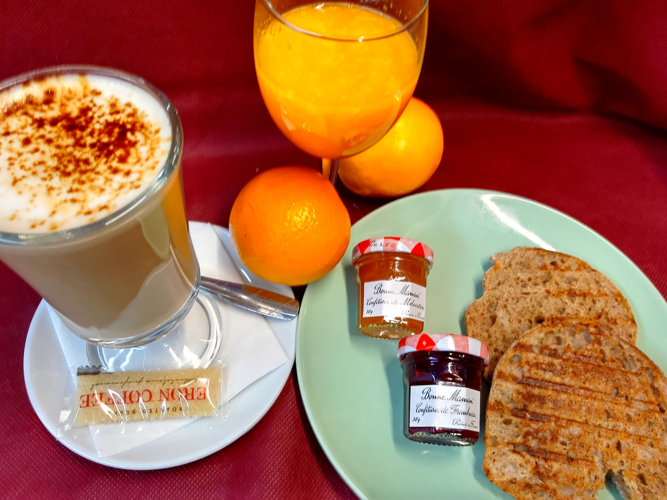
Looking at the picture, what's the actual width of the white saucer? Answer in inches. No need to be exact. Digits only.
5
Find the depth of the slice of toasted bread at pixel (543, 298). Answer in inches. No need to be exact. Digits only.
14
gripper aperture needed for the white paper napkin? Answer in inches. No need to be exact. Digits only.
4
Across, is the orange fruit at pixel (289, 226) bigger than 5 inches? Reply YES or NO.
NO.
